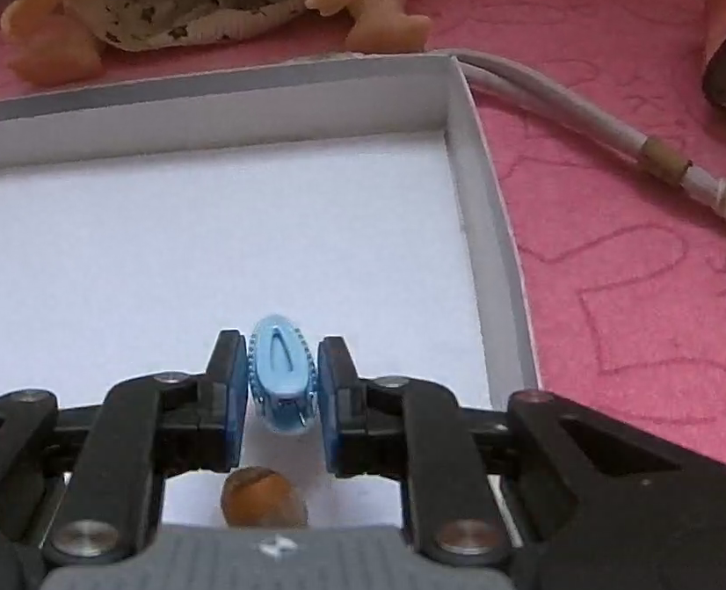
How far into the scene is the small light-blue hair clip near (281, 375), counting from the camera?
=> approx. 13.2 centimeters
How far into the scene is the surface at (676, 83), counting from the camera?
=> approx. 26.1 centimeters
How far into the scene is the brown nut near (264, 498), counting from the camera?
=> approx. 15.4 centimeters
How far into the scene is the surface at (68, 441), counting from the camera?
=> approx. 8.3 centimeters
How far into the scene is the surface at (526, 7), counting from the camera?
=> approx. 30.8 centimeters
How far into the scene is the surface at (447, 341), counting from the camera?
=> approx. 19.6 centimeters
